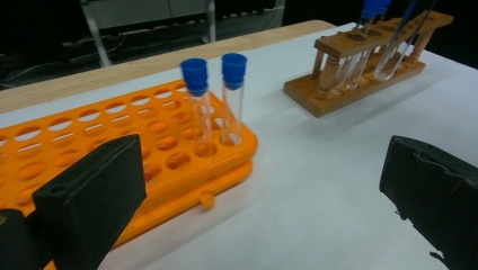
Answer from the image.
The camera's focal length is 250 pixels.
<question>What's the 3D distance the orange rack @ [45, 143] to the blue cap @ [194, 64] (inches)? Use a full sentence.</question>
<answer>From the orange rack @ [45, 143] to the blue cap @ [194, 64] it is 5.4in.</answer>
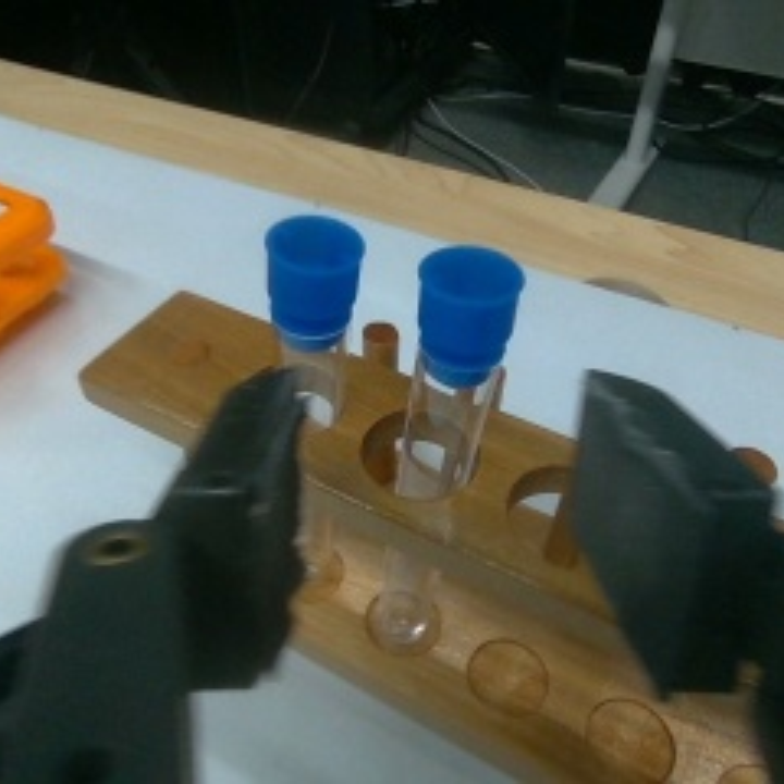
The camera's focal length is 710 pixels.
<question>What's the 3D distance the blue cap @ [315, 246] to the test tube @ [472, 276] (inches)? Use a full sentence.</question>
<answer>From the blue cap @ [315, 246] to the test tube @ [472, 276] it is 1.0in.</answer>
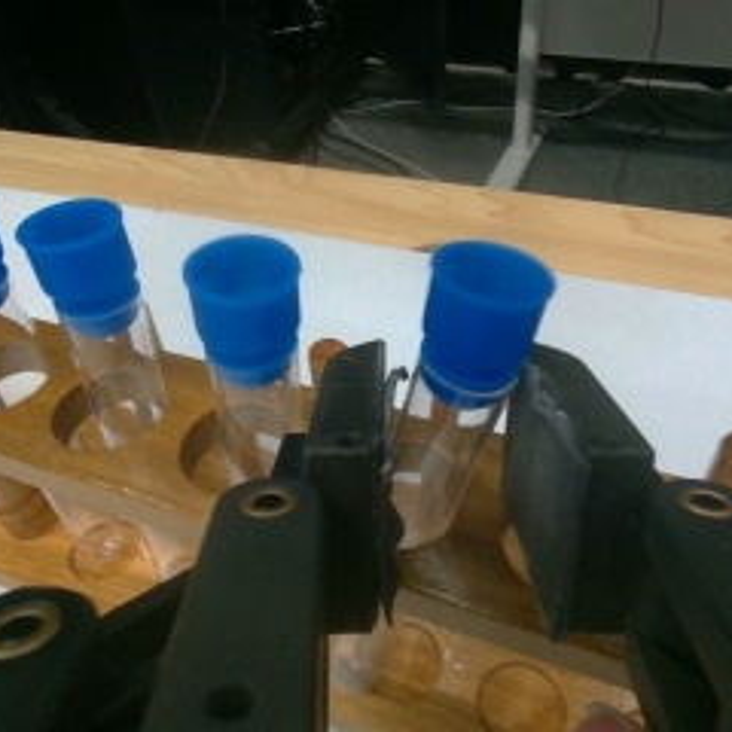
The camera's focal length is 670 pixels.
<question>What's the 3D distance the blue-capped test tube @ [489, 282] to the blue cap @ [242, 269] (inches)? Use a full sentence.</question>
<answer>From the blue-capped test tube @ [489, 282] to the blue cap @ [242, 269] it is 1.1in.</answer>
